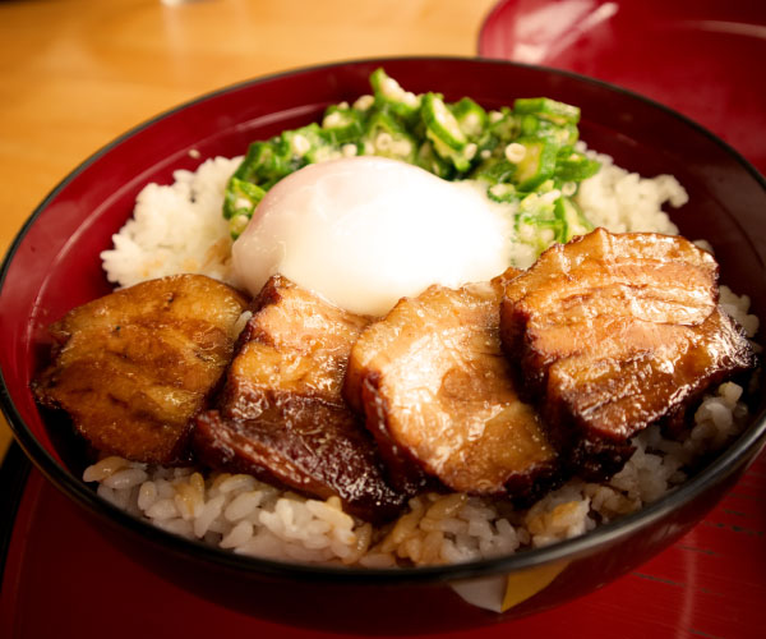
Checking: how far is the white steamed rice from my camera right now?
7.0 in.

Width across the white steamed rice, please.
4.5 in.

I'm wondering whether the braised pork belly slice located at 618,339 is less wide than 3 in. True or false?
True.

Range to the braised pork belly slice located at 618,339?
7.1 in.

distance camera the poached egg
8.5 in.

